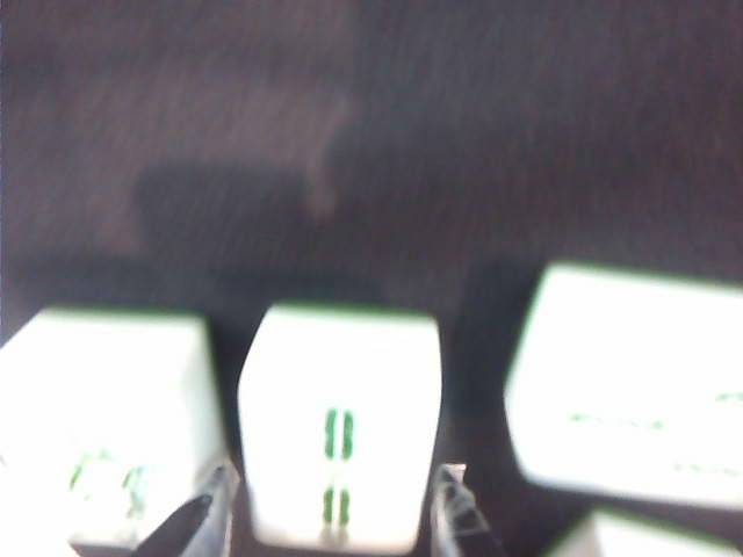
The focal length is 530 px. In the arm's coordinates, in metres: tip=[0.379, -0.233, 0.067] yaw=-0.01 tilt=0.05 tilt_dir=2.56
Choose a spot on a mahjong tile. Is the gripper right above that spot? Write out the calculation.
Mahjong tile: pixel (339, 425)
Going straight down, the gripper lands at: (330, 484)
Error right in the picture ≈ 0.002 m
Error up in the picture ≈ 0.015 m
Picture right, in the arm's axes = (cos(yaw), sin(yaw)) = (cos(-0.01), sin(-0.01)) = (1.000, -0.010)
Picture up, in the arm's axes = (-sin(yaw), cos(yaw)) = (0.010, 1.000)
Move = error right × picture right + error up × picture up = 0.002 × (1.000, -0.010) + 0.015 × (0.010, 1.000) = (0.002, 0.015) m
Goal = tip + move = (0.379, -0.233) + (0.002, 0.015) = (0.381, -0.218) m
Distance to move = √(0.002² + 0.015²) = 0.015 m
Lined up (within 0.02 m)? 0.015 < 0.02, so yes
